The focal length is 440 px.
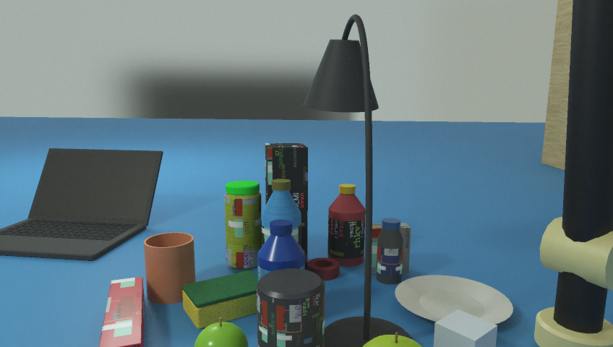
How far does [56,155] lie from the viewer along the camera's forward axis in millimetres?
1108

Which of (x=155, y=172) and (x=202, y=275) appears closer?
(x=202, y=275)

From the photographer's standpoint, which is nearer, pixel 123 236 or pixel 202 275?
pixel 202 275

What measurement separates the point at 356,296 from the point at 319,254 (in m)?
0.185

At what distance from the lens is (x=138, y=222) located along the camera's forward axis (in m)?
1.018

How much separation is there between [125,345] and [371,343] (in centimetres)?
26.6

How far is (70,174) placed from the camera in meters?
1.084

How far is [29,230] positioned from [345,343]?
30.71 inches

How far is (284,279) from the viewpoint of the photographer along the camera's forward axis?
483 millimetres

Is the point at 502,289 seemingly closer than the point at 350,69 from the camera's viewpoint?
No

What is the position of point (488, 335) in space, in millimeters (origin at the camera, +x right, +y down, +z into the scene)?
(203, 180, 494)

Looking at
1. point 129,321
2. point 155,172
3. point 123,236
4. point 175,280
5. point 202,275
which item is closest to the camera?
point 129,321

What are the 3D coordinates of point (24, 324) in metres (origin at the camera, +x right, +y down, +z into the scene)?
(-0.381, 0.205, 0.598)

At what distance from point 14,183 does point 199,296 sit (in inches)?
49.55

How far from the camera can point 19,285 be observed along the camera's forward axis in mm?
720

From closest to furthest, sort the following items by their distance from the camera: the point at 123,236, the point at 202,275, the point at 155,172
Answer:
the point at 202,275 → the point at 123,236 → the point at 155,172

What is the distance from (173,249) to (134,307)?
10.4 centimetres

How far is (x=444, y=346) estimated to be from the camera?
505 mm

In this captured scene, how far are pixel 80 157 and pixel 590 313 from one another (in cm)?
108.5

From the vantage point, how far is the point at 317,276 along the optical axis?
491 millimetres

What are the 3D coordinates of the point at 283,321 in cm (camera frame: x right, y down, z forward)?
(-2.4, 15.0, 45.0)

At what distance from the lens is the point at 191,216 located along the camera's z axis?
1.122 m

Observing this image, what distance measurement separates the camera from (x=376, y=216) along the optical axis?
1130mm
